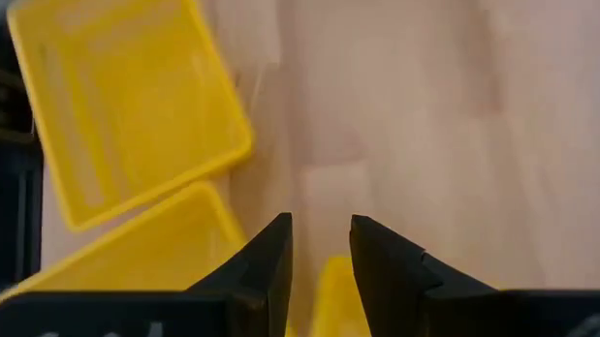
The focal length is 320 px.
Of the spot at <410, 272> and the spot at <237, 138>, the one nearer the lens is the spot at <410, 272>.
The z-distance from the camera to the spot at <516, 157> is one hundred ninety-eight millimetres.
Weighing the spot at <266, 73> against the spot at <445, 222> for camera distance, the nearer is the spot at <445, 222>.
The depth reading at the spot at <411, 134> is two hundred nine millimetres.
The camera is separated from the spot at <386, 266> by seventy-five millimetres.
